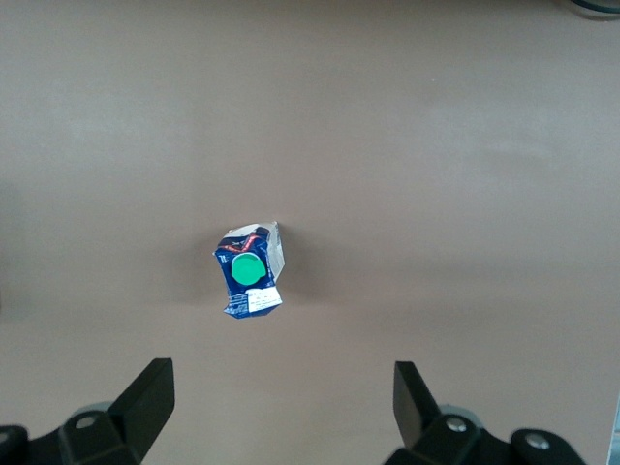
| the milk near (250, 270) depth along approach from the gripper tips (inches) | 9 |
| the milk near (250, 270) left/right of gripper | left |
